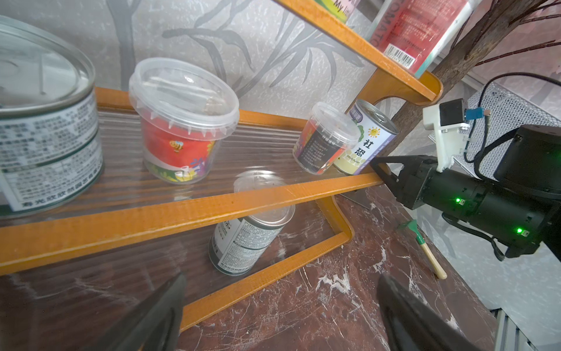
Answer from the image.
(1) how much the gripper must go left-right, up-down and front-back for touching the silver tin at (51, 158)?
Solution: Shift 118 mm to the left, 49 mm up and 32 mm forward.
